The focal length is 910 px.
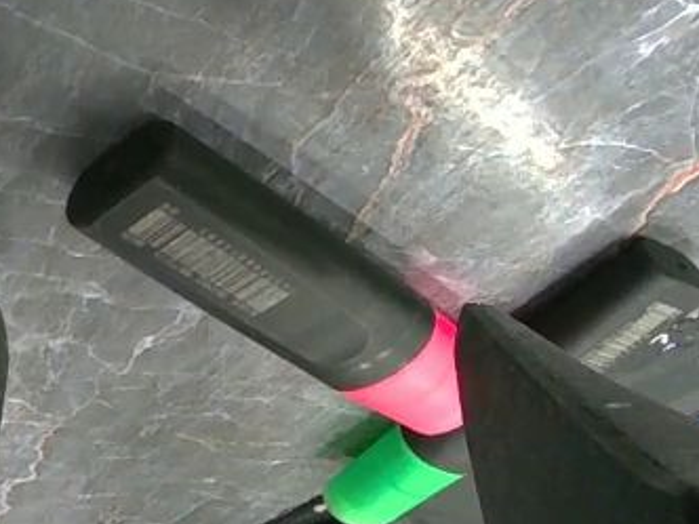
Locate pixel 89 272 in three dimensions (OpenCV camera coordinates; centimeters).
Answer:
(-4.8, 0.2, 16.2)

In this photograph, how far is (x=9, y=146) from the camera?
133 mm

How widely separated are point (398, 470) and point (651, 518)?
0.494 ft

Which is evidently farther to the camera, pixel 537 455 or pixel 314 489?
pixel 314 489

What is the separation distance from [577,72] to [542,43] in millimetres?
11

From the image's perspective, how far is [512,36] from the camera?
142 millimetres

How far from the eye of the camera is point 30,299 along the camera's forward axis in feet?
0.538

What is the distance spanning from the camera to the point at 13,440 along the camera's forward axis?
0.668 feet

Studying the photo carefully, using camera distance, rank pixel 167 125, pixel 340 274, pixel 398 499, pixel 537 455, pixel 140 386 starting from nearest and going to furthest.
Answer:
pixel 537 455 < pixel 167 125 < pixel 340 274 < pixel 140 386 < pixel 398 499

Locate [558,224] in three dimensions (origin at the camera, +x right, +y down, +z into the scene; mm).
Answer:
(41, -8, 186)

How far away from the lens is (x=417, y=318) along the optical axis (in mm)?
177

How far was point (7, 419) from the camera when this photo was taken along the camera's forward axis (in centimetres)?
19.5

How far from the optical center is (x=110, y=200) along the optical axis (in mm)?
134

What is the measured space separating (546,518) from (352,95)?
6.9cm

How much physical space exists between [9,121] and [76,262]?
36 millimetres

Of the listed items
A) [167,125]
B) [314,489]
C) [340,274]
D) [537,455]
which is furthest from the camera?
[314,489]

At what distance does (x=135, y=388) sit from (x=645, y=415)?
12.4 cm

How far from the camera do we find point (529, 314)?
0.690 ft

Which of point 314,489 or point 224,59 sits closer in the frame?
point 224,59

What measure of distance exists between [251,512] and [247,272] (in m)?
0.135

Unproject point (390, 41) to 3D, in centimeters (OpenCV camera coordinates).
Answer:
(0.6, -3.3, 13.6)

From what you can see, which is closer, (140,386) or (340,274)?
(340,274)

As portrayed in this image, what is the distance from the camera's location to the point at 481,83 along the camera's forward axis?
14.9cm
